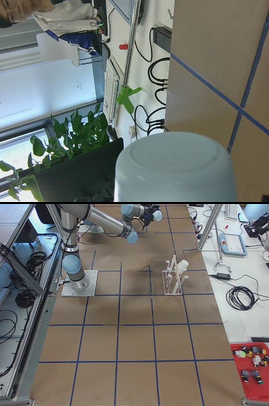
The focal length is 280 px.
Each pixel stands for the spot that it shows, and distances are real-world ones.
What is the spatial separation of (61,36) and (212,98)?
1256 millimetres

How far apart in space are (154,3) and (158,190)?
0.75 m

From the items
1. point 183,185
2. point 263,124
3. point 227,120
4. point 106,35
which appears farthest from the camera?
point 106,35

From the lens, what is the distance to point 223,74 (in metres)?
0.51

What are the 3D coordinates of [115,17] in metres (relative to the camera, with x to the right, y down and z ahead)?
(-0.072, -0.323, 1.073)

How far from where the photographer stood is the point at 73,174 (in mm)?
972

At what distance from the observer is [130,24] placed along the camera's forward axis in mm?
909

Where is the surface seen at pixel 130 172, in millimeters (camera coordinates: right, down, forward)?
(-2, 33, 126)

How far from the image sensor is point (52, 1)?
1.14m

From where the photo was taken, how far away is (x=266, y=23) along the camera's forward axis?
0.40 m

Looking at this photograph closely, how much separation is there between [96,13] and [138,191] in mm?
1182

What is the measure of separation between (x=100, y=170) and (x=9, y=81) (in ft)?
9.34

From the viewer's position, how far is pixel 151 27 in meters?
0.85

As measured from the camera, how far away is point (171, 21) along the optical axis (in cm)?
74.6

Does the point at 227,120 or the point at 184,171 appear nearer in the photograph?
the point at 184,171

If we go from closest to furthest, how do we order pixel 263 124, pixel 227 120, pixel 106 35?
pixel 263 124
pixel 227 120
pixel 106 35

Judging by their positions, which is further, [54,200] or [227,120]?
[54,200]

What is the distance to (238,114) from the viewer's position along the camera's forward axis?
1.671ft

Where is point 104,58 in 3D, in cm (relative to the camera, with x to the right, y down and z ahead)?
(-14.3, -20.0, 133.0)

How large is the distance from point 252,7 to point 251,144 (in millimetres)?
245

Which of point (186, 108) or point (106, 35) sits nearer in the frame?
point (186, 108)

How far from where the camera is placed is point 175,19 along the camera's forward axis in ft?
1.97

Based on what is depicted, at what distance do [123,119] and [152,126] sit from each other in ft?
1.48
